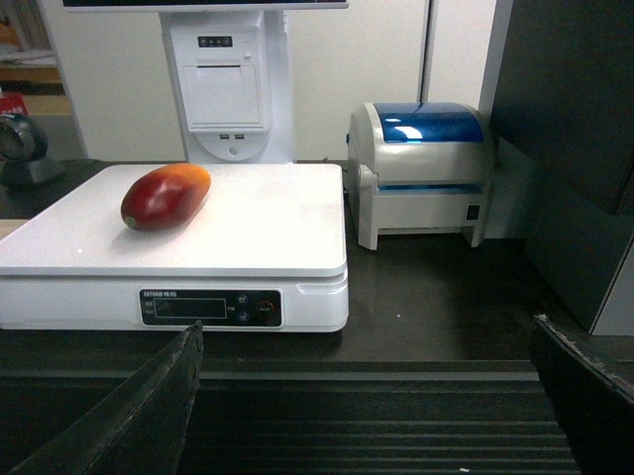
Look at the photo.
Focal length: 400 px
Query: hmm, the mango... left of my hand or right?
a. left
b. right
Result: a
Query: How far would my fingertips travel in a straight line to get to the printer?
a. 91.4 cm
b. 9.4 cm
c. 20.1 cm
d. 42.8 cm
Result: d
Query: How far does the arm still need to advance before the fingertips are even with the mango?
a. 44.6 cm
b. 70.4 cm
c. 17.9 cm
d. 28.3 cm
Result: d
